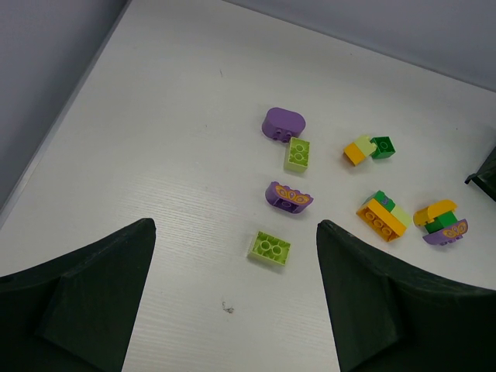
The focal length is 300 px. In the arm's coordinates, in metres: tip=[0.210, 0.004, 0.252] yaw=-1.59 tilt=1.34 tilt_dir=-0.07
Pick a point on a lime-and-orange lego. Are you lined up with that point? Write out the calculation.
Lime-and-orange lego: at (355, 155)
Going straight down, the gripper lands at: (197, 291)
Gap right in the image ~ 0.224 m
Gap up in the image ~ 0.202 m
Image right, in the arm's axes = (cos(yaw), sin(yaw)) = (cos(-1.59), sin(-1.59)) = (-0.019, -1.000)
Image up, in the arm's axes = (-sin(yaw), cos(yaw)) = (1.000, -0.019)
Move = gap right * image right + gap up * image up = 0.224 * (-0.019, -1.000) + 0.202 * (1.000, -0.019) = (0.198, -0.228) m
Target = tip + move = (0.210, 0.004) + (0.198, -0.228) = (0.408, -0.224) m
Length of the move = sqrt(0.198**2 + (-0.228)**2) = 0.302 m
Lined up (within 0.02 m)? 0.302 >= 0.02, so no
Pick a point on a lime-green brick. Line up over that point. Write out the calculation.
Lime-green brick: at (298, 147)
Going straight down, the gripper lands at: (197, 291)
Gap right in the image ~ 0.137 m
Gap up in the image ~ 0.211 m
Image right, in the arm's axes = (cos(yaw), sin(yaw)) = (cos(-1.59), sin(-1.59)) = (-0.019, -1.000)
Image up, in the arm's axes = (-sin(yaw), cos(yaw)) = (1.000, -0.019)
Move = gap right * image right + gap up * image up = 0.137 * (-0.019, -1.000) + 0.211 * (1.000, -0.019) = (0.208, -0.141) m
Target = tip + move = (0.210, 0.004) + (0.208, -0.141) = (0.418, -0.137) m
Length of the move = sqrt(0.208**2 + (-0.141)**2) = 0.251 m
Lined up already (within 0.02 m)? 0.251 >= 0.02, so no
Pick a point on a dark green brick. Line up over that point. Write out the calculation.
Dark green brick: at (384, 150)
Going straight down, the gripper lands at: (197, 291)
Gap right in the image ~ 0.292 m
Gap up in the image ~ 0.230 m
Image right, in the arm's axes = (cos(yaw), sin(yaw)) = (cos(-1.59), sin(-1.59)) = (-0.019, -1.000)
Image up, in the arm's axes = (-sin(yaw), cos(yaw)) = (1.000, -0.019)
Move = gap right * image right + gap up * image up = 0.292 * (-0.019, -1.000) + 0.230 * (1.000, -0.019) = (0.224, -0.296) m
Target = tip + move = (0.210, 0.004) + (0.224, -0.296) = (0.434, -0.292) m
Length of the move = sqrt(0.224**2 + (-0.296)**2) = 0.371 m
Lined up already (within 0.02 m)? 0.371 >= 0.02, so no
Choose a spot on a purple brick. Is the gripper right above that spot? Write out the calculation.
Purple brick: at (283, 124)
Going straight down, the gripper lands at: (197, 291)
Gap right in the image ~ 0.109 m
Gap up in the image ~ 0.240 m
Image right, in the arm's axes = (cos(yaw), sin(yaw)) = (cos(-1.59), sin(-1.59)) = (-0.019, -1.000)
Image up, in the arm's axes = (-sin(yaw), cos(yaw)) = (1.000, -0.019)
Move = gap right * image right + gap up * image up = 0.109 * (-0.019, -1.000) + 0.240 * (1.000, -0.019) = (0.238, -0.114) m
Target = tip + move = (0.210, 0.004) + (0.238, -0.114) = (0.448, -0.110) m
Length of the move = sqrt(0.238**2 + (-0.114)**2) = 0.264 m
Lined up (within 0.02 m)? 0.264 >= 0.02, so no
